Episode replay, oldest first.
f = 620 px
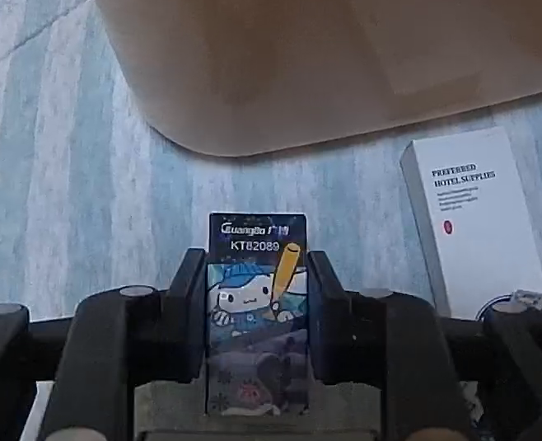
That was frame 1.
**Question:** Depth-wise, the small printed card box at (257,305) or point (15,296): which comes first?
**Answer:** The small printed card box at (257,305) is closer to the camera.

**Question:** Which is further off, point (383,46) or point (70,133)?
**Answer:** Point (70,133) is more distant.

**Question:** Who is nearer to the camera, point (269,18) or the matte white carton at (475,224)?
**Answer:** Point (269,18) is the nearer one.

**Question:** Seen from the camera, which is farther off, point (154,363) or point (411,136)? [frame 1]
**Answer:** Farther: point (411,136)

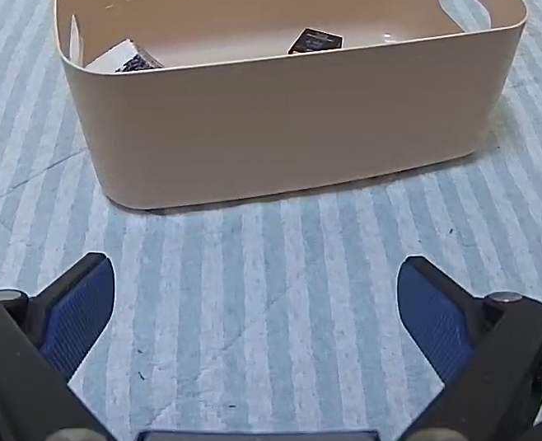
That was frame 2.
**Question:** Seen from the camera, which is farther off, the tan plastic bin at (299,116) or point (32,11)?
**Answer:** It's point (32,11).

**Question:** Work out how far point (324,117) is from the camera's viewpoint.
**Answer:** Roughly 33.9 cm.

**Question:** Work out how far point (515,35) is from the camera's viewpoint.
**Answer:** About 33.6 cm from the camera.

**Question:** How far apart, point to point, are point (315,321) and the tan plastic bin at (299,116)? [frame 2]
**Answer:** I'd say 11.4 cm.

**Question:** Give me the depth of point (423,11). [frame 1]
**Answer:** Roughly 12.0 cm from the viewpoint.

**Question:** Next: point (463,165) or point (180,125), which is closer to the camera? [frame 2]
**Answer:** I'd say point (180,125).

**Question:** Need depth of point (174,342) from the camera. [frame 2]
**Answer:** 32.6 cm, roughly.

